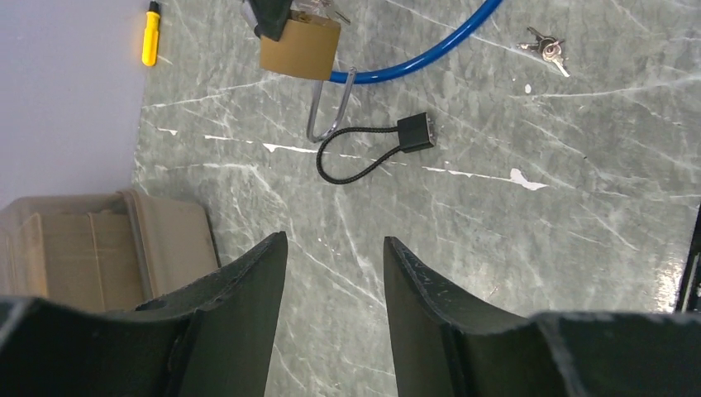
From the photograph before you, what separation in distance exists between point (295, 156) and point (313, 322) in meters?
0.200

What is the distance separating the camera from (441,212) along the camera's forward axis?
1.165 ft

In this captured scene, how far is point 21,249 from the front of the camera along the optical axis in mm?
325

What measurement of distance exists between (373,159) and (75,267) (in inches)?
12.44

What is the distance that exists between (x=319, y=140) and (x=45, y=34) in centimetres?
39.4

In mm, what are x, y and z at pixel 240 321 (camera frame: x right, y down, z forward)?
(-27, 30, 87)

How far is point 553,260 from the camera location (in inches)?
12.17

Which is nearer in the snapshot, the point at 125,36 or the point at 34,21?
the point at 34,21

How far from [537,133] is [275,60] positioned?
0.235m

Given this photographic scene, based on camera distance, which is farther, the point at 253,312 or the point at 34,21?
the point at 34,21

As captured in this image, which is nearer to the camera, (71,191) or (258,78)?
(258,78)

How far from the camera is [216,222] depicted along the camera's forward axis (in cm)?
49.6

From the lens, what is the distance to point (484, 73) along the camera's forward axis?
341mm

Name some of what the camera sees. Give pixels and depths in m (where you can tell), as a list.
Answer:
- black cable lock (415, 133)
- padlock (299, 48): 0.265 m

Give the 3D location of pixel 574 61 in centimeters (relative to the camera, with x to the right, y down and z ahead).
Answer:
(19.6, -12.1, 30.7)

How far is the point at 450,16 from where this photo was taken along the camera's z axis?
35.8cm

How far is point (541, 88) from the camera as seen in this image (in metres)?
0.318

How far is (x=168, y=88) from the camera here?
21.95 inches
